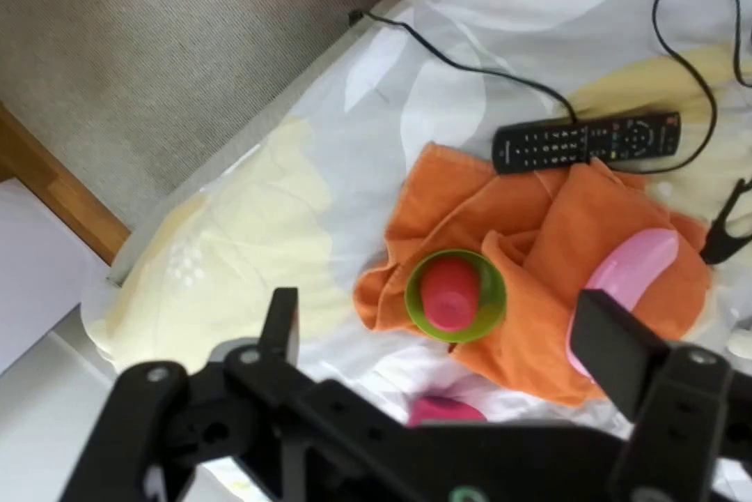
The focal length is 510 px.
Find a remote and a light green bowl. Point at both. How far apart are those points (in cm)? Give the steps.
Remote: pixel (584, 142), depth ≈ 58.9 cm
Light green bowl: pixel (493, 297), depth ≈ 62.7 cm
Gap in the image plane ≈ 20.4 cm
Depth gap = 62.7 - 58.9 = 3.8 cm
Distance = √(gap in the image plane² + depth gap²) = √(20.4² + 3.8²) = 20.8 cm
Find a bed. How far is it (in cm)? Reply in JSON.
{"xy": [264, 244], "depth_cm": 64.8}
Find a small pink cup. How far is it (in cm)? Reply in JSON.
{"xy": [450, 292], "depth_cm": 57.6}
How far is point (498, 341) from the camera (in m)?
0.641
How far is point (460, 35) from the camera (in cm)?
57.2
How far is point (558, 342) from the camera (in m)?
0.587
